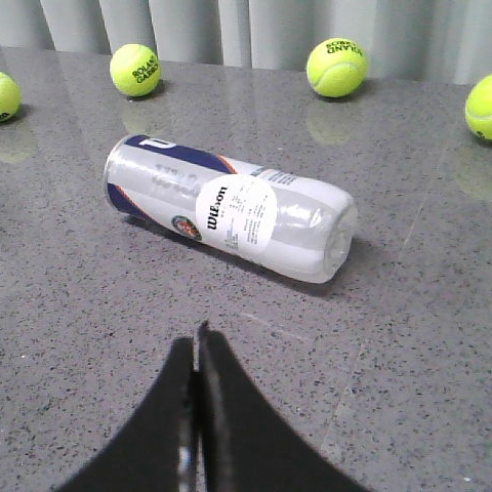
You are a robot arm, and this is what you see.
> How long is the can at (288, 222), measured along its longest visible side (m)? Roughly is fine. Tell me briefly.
It comes to about 0.21 m.
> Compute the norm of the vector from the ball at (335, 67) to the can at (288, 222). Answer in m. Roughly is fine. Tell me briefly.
About 0.30 m.
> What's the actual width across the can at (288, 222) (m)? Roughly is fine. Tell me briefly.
About 0.07 m.
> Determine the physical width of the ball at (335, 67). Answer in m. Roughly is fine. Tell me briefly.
roughly 0.07 m
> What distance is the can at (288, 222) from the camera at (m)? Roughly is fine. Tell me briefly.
Roughly 0.35 m from the viewpoint.
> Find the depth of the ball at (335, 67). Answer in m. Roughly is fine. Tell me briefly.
Looks like 0.58 m.
